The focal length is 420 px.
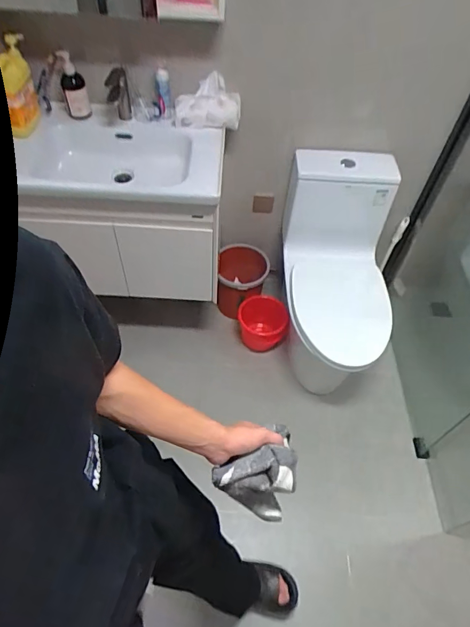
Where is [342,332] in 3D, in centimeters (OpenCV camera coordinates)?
(46.0, 8.4, 181.9)

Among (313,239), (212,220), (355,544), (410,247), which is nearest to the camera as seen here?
(212,220)

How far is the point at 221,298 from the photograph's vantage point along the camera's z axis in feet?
6.409

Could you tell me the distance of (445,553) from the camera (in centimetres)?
150.7

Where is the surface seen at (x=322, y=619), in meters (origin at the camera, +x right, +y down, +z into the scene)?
(0.287, 1.001, 1.385)

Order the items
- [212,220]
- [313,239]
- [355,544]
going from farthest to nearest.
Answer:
[313,239], [355,544], [212,220]

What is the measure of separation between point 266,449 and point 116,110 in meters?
1.235

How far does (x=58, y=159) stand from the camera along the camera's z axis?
1.384 meters

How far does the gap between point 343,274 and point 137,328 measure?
983 millimetres

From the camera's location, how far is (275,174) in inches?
67.22

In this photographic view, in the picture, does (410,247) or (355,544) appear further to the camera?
(410,247)

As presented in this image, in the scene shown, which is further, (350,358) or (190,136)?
(350,358)

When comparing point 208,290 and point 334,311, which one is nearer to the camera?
point 208,290

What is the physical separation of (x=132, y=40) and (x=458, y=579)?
2094mm

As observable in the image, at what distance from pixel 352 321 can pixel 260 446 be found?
4.062 ft

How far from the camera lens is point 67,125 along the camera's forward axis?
142.4 centimetres

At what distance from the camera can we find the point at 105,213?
4.318 feet

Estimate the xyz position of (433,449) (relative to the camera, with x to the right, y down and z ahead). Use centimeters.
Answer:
(83.0, 56.9, 176.8)

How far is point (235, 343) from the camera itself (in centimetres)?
200.9

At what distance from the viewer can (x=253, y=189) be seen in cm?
182.0

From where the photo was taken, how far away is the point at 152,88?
137.4cm

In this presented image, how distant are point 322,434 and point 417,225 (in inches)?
42.04

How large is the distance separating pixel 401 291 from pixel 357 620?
1555mm
